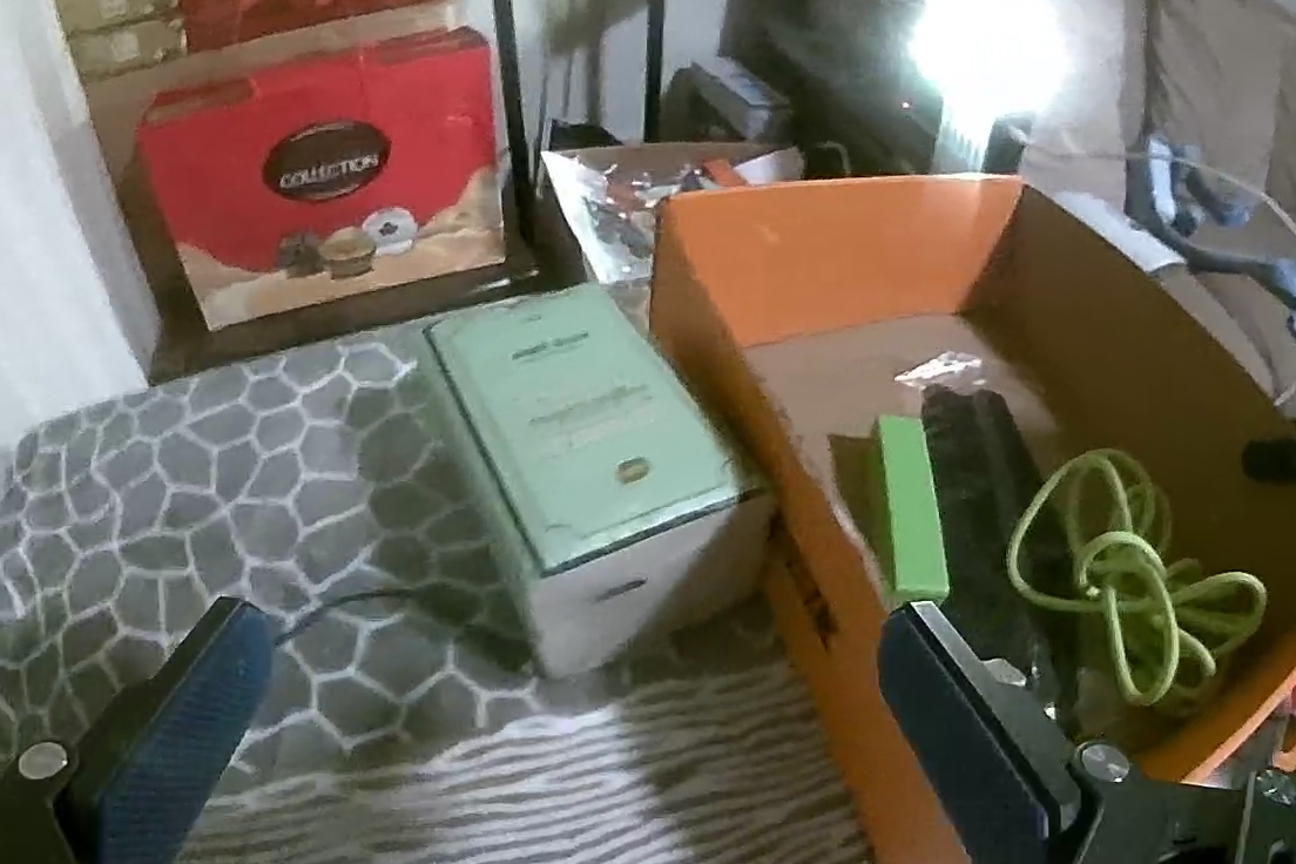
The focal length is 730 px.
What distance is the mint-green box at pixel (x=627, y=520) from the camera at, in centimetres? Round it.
Approx. 21cm.
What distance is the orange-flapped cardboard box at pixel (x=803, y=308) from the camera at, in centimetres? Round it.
Approx. 38cm.
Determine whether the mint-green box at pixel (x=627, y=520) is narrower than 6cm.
No.
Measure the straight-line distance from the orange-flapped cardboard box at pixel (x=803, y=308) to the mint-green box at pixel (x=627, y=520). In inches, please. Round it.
Approx. 8in.
